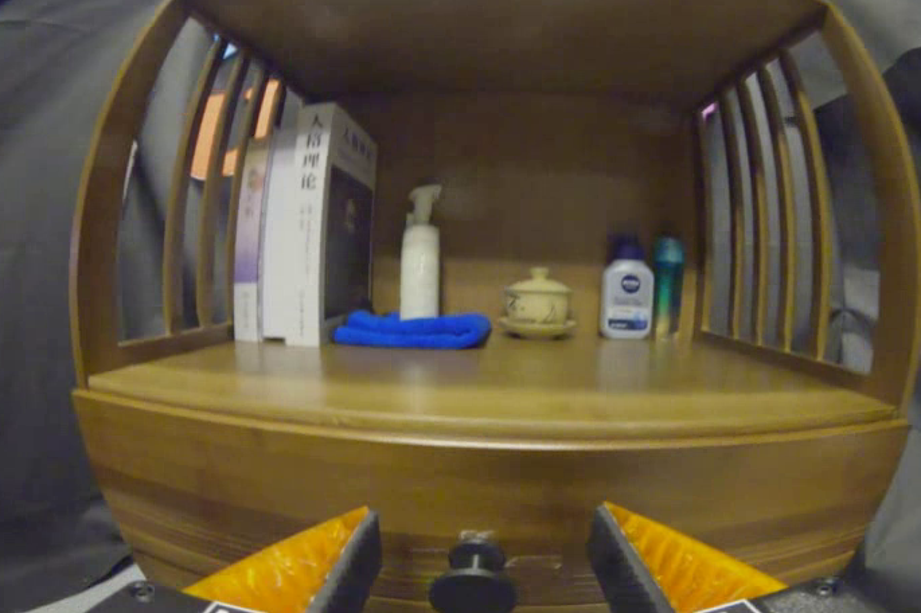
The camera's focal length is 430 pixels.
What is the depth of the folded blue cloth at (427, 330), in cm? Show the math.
Real size: about 14.3 cm
Opposite edges: (336, 328), (488, 332)
Size in pixels = sqrt((488 - 336)^2 + (332 - 328)^2) = 152 px
Distance from the camera = focal length * real size / size in pixels = 430 * 14.3 / 152 = 40.5 cm
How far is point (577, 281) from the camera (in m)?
0.527
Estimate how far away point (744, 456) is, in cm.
18.0
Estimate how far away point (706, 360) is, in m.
0.361
